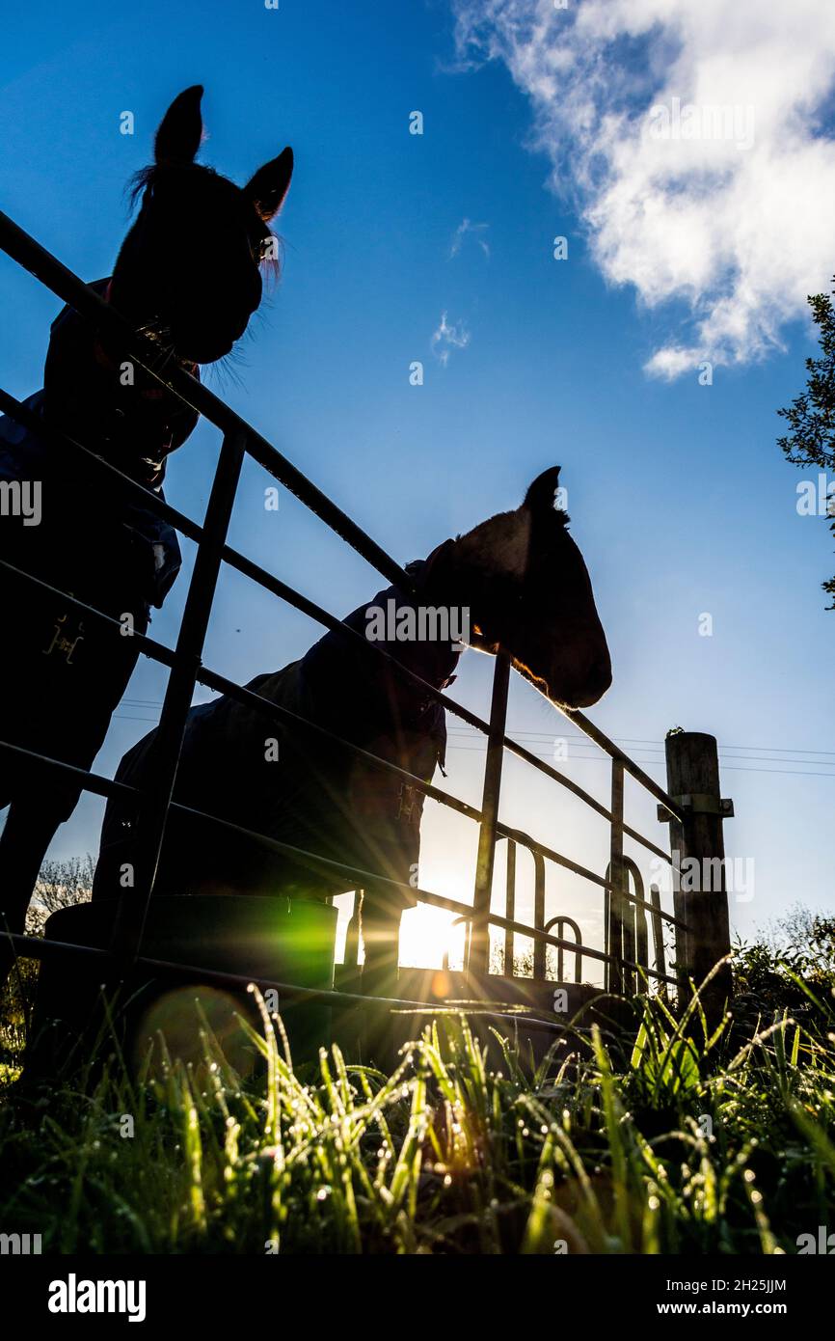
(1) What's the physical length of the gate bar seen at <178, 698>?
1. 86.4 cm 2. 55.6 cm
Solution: 1
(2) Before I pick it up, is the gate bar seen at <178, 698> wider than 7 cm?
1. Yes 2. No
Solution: 2
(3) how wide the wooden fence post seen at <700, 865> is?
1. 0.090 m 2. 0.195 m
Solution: 2
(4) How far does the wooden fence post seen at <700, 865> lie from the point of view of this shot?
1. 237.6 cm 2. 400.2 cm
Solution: 2
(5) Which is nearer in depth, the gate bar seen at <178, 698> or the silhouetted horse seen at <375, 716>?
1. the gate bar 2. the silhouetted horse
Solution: 1
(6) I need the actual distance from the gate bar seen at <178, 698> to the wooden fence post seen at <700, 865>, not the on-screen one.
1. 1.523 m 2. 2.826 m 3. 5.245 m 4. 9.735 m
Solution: 2
